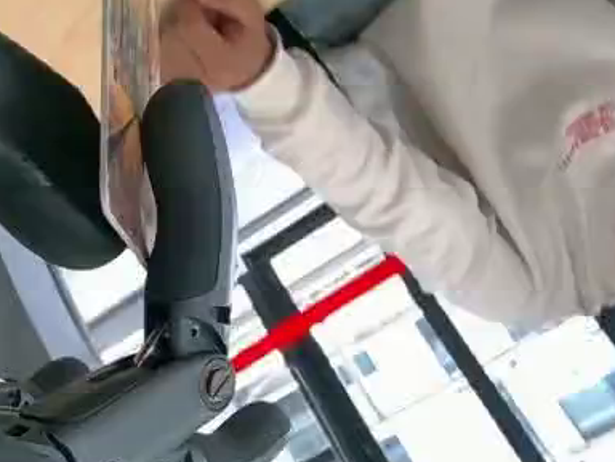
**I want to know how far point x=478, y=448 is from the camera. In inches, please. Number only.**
127.1

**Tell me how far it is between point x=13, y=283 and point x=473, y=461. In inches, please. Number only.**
99.5

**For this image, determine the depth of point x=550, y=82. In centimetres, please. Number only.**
93.8

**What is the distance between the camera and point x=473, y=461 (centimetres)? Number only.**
321.9

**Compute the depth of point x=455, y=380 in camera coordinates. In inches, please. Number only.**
130.7

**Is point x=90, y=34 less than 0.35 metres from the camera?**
no

